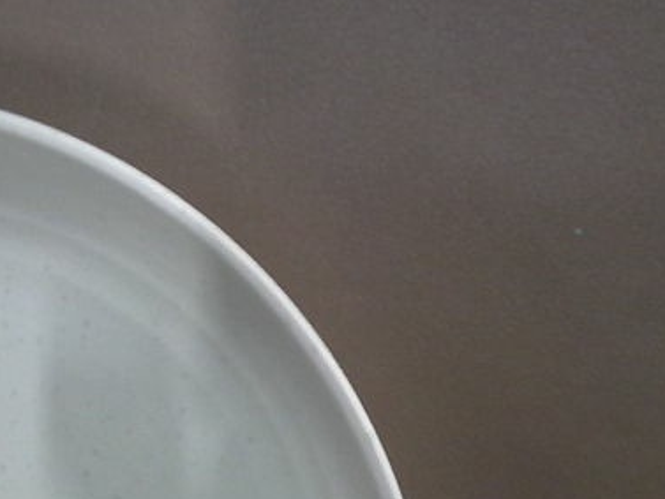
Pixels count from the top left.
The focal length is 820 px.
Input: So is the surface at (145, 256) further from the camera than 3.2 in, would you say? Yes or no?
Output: Yes
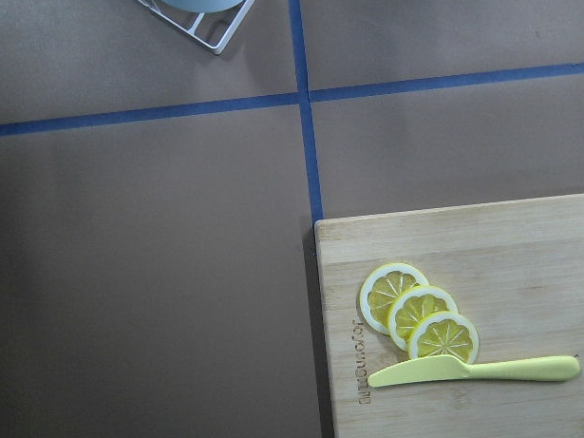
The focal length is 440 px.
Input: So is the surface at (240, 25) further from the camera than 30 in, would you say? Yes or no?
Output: No
